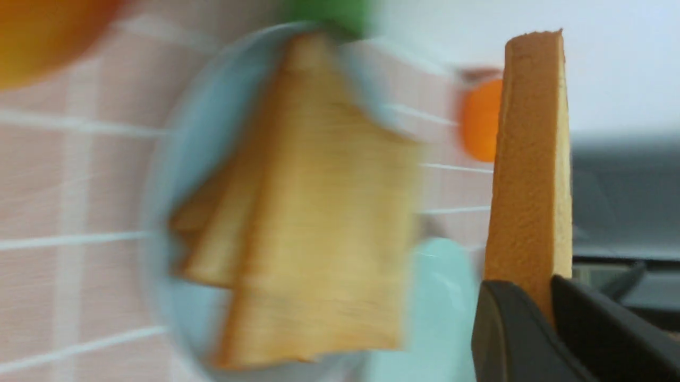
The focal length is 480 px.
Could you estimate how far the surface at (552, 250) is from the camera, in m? It's roughly 0.115 m from the lens.
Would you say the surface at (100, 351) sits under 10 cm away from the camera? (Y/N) N.
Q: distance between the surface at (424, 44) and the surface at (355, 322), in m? Around 0.241 m, point to point.
